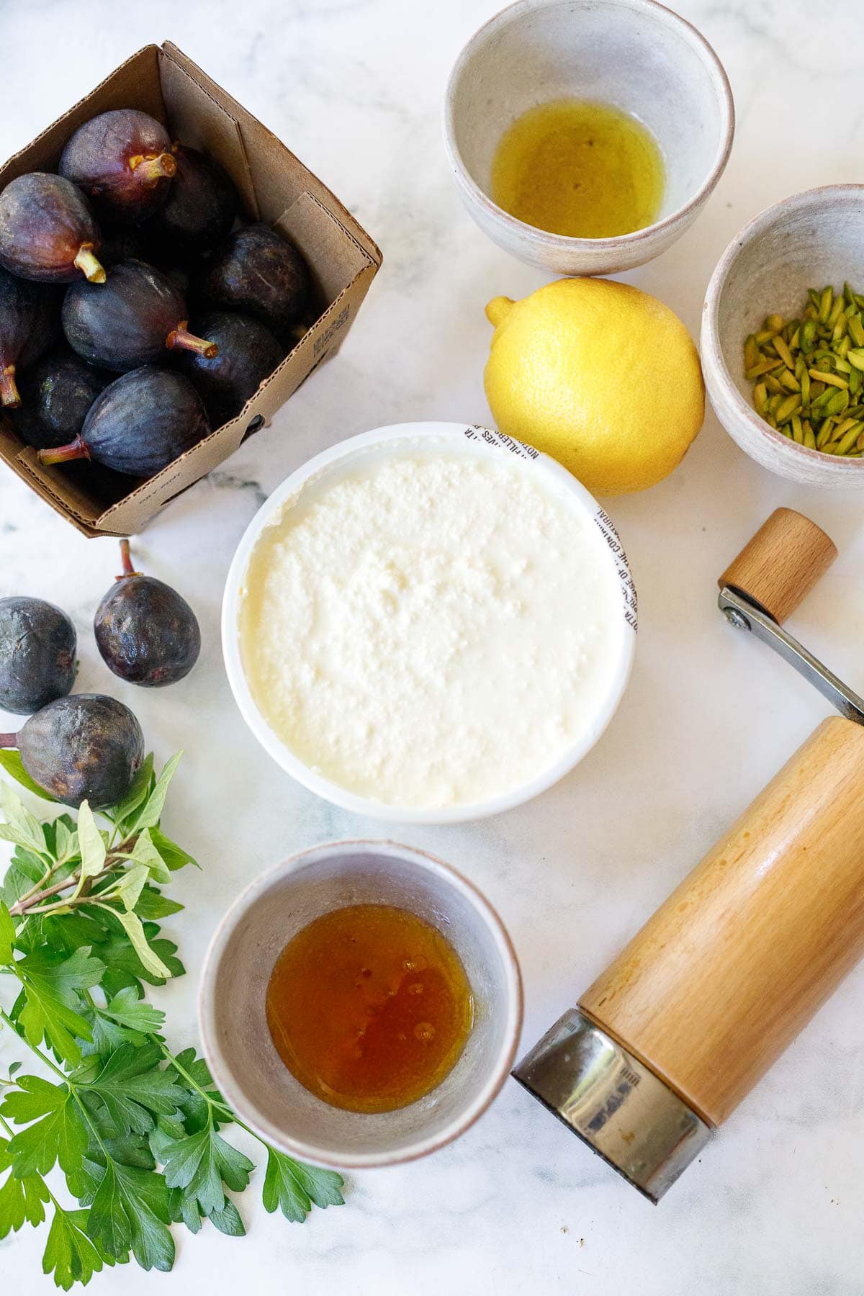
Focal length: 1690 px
<question>In the real world, how wide is the dark purple fig located at column 139, row 424? Answer in inches. Just the number.</question>
<answer>1.1</answer>
<question>Let me know whether the ceramic bowl with honey located at column 361, row 1004 exceeds 2 in in width. Return a boolean.</question>
<answer>true</answer>
<question>Give your best guess for how wide the lemon located at column 596, row 380 is. Answer in inches. Just the number.</question>
<answer>2.2</answer>
<question>How wide is the white plastic container located at column 451, row 446 from the gripper's point of view? Answer in inches. Just the number.</question>
<answer>4.8</answer>
<question>In the real world, how long is the dark purple fig located at column 139, row 424? Answer in inches. Just the number.</question>
<answer>1.9</answer>
<question>Is the breadth of the whipped ricotta cheese located at column 432, row 626 smaller than 2 in? Return a boolean.</question>
<answer>false</answer>
<question>I'm about to grab the speckled ceramic bowl located at column 255, row 965. How wide is it? Answer in inches. Just the number.</question>
<answer>3.6</answer>
